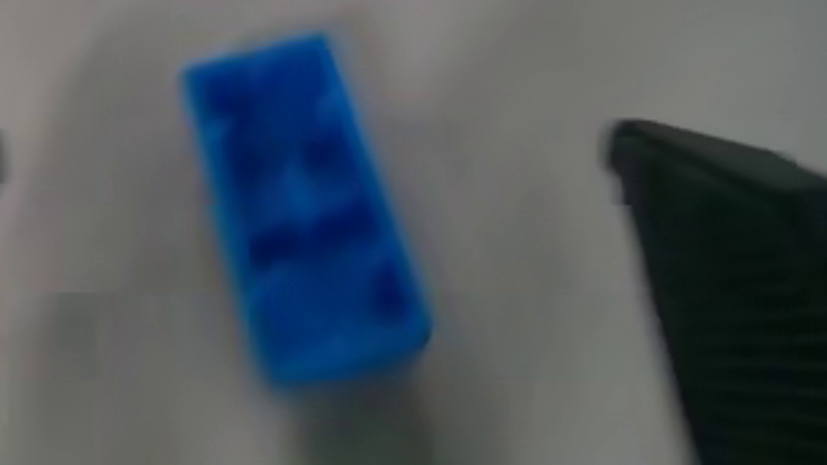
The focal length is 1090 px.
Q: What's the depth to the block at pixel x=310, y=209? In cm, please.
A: 10 centimetres
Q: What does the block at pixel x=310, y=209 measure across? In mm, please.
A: 16 millimetres
